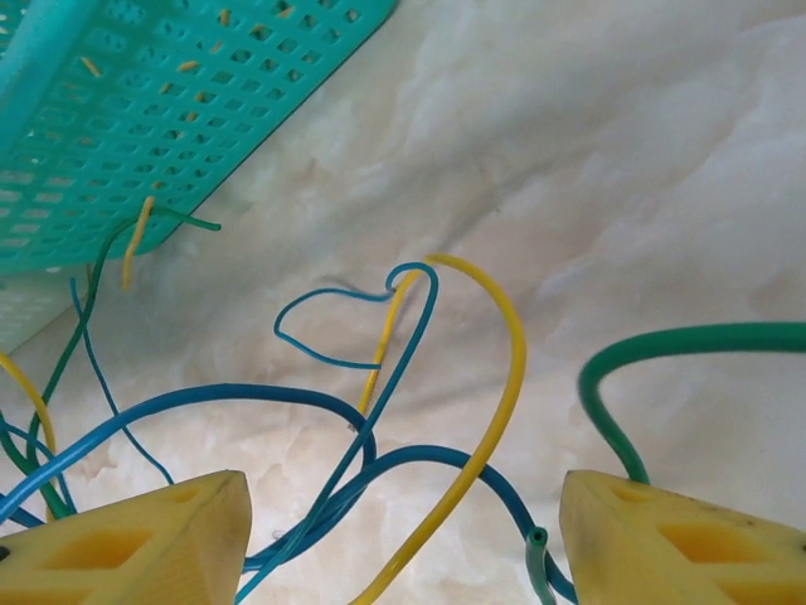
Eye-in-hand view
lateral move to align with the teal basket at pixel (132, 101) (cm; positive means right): -9
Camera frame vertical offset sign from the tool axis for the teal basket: up
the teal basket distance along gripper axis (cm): 10
